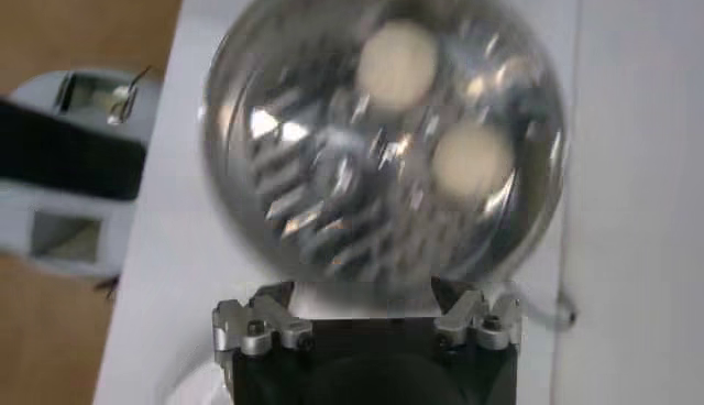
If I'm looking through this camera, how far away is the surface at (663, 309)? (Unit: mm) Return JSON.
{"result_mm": 516}
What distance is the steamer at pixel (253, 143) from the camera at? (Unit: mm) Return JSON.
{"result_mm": 348}
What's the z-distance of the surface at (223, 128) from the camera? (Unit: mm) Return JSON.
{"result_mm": 309}
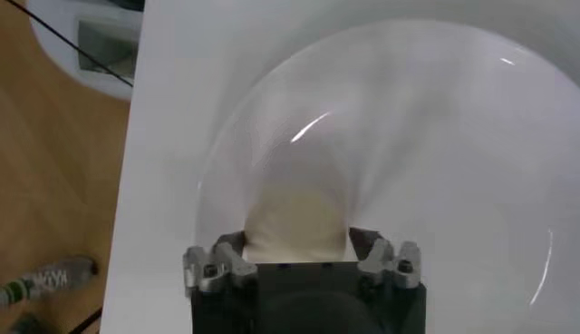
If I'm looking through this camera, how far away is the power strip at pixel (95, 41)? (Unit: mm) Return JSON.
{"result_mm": 806}
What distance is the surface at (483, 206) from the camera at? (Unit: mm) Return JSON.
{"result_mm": 237}
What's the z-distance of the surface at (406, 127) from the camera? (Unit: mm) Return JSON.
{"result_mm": 236}
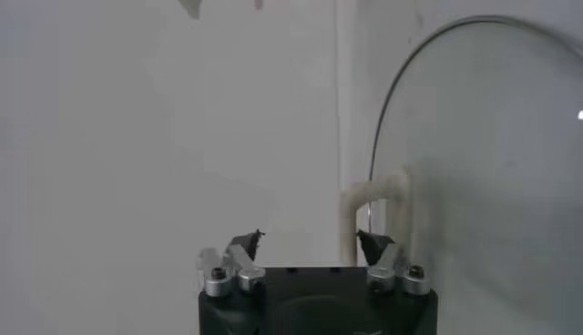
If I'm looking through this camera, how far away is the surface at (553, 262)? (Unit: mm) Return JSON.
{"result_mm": 131}
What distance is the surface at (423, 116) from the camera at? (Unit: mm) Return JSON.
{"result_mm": 235}
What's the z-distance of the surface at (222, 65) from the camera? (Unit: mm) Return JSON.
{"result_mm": 519}
